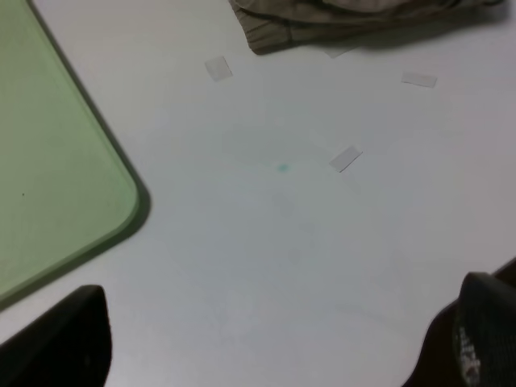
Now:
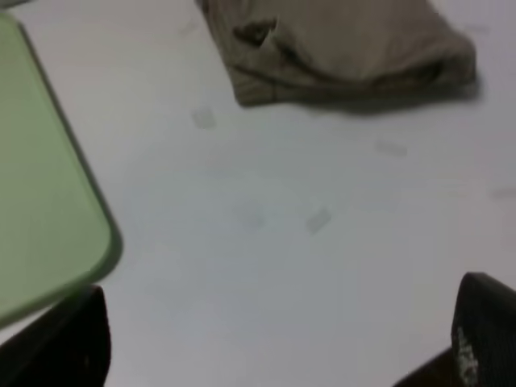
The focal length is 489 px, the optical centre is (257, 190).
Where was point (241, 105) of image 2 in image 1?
[256, 52]
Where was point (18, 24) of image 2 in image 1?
out of view
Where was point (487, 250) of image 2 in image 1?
out of view
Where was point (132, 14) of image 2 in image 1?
out of view
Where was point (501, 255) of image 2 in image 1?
out of view
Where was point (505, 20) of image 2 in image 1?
out of view
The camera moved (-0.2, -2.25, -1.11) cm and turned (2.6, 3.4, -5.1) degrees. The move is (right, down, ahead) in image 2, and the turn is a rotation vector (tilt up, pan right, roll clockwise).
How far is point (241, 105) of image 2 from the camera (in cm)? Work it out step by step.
Same point in image 1: (256, 52)
Lens distortion: small
With the camera's turn undone = (256, 52) rotated by (-2.6, -3.4, 5.1) degrees = (238, 75)
Shift in y = 75 - 105 = -30 px
Pixels from centre = 75 - 190 = -115 px
Depth = (focal length * move down - pixels from centre * move ahead) / shift = (489 * (-2.25) - (-115) * (-1.11)) / (-30) = (-1100.25 - 127.65) / (-30) = -1227.9 / (-30) = 40.9 cm
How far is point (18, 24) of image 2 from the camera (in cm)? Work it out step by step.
Same point in image 1: out of view, so can't triangulate
Depth ~ 47.5 cm
